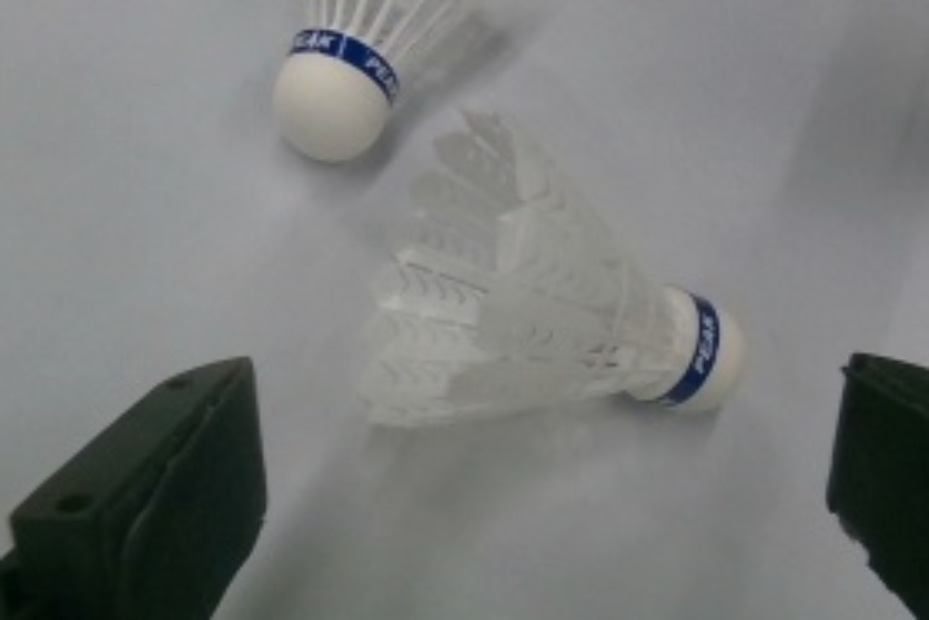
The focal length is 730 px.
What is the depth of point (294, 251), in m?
0.164
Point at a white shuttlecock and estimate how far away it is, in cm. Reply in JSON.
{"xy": [521, 325], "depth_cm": 11.9}
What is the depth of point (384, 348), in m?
0.159
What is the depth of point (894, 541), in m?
0.083
